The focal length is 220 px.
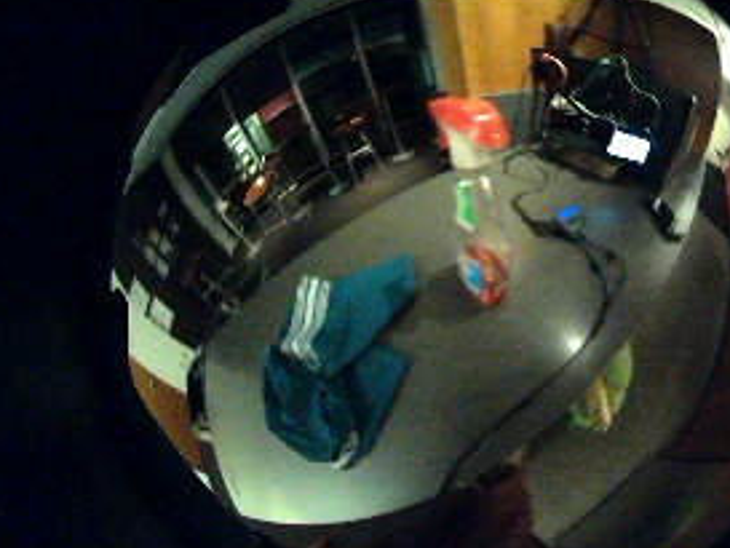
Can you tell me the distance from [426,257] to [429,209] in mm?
147

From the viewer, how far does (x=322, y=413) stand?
0.311m

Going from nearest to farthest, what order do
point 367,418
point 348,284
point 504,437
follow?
1. point 504,437
2. point 367,418
3. point 348,284

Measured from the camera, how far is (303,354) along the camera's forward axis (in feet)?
1.328

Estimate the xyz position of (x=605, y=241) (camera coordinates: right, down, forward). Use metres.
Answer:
(0.441, -0.058, 0.228)

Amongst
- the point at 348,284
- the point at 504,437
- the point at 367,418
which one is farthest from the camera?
the point at 348,284

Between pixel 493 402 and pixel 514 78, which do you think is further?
pixel 514 78

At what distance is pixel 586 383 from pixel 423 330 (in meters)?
0.276

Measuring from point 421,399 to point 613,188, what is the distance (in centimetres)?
65.6

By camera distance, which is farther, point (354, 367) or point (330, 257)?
point (330, 257)

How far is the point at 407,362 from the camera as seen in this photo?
1.089ft

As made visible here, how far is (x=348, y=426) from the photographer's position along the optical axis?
11.63 inches

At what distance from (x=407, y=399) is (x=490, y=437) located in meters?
0.137

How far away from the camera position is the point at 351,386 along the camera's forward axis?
0.340 meters

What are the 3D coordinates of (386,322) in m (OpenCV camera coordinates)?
(0.033, 0.080, 0.363)

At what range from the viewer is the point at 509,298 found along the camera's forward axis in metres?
0.297

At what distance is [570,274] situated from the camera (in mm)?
252

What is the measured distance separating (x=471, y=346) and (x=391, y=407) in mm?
163

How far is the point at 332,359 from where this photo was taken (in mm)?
364

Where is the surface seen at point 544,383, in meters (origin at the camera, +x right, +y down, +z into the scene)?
(0.230, 0.164, 0.206)

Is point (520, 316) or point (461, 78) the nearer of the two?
point (520, 316)

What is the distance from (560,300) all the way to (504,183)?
1.149ft

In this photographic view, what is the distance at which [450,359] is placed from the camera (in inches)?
11.89
